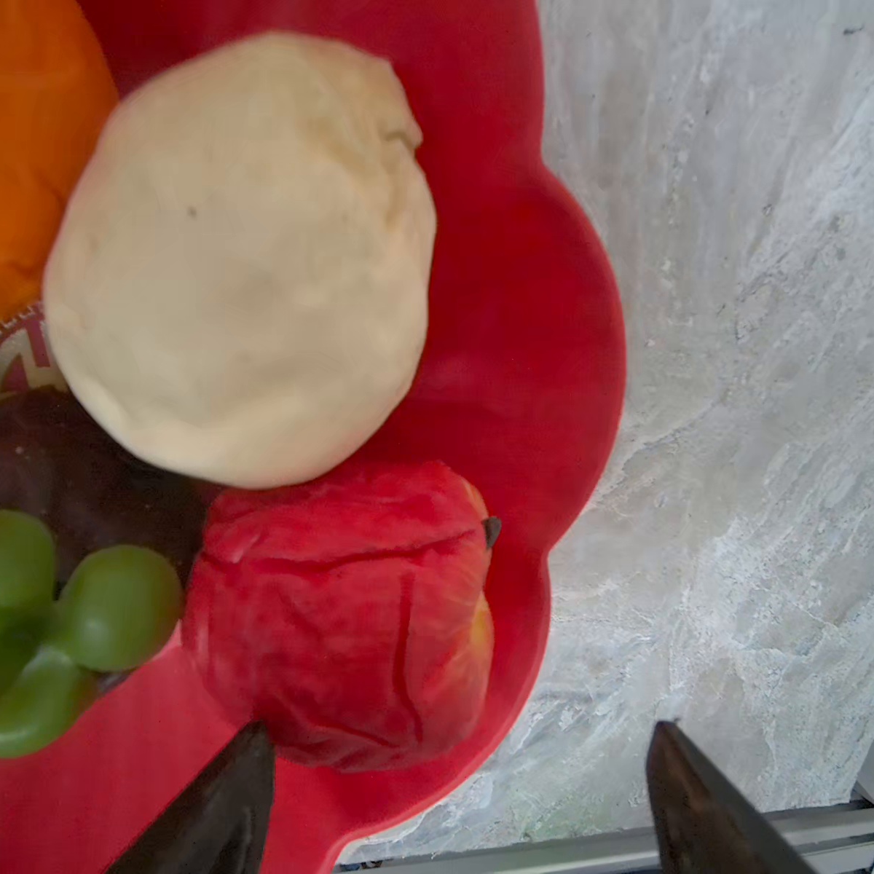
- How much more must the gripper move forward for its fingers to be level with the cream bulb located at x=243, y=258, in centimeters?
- 1.2 cm
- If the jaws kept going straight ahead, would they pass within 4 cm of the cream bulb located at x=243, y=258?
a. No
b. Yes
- a. No
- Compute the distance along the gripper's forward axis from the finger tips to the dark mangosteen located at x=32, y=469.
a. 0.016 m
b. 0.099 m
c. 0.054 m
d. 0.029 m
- a. 0.016 m
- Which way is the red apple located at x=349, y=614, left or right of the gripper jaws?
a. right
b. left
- b. left
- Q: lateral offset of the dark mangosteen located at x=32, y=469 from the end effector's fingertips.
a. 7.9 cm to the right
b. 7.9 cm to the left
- b. 7.9 cm to the left
